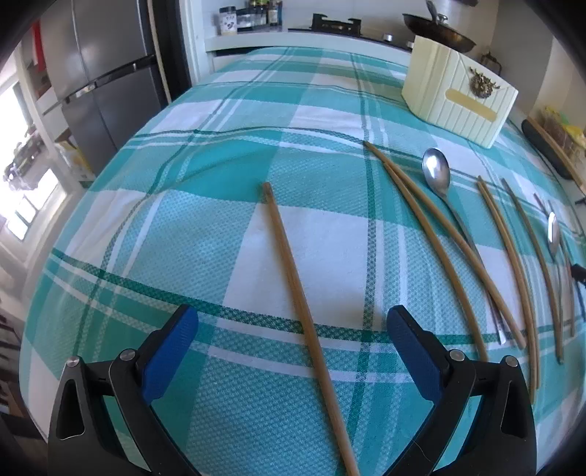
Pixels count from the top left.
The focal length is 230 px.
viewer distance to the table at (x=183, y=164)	17.4 cm.
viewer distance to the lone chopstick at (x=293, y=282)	12.2 cm.
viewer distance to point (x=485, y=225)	15.1 cm.
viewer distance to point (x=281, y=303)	11.6 cm.
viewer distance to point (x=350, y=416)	8.4 cm.
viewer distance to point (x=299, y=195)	15.7 cm.
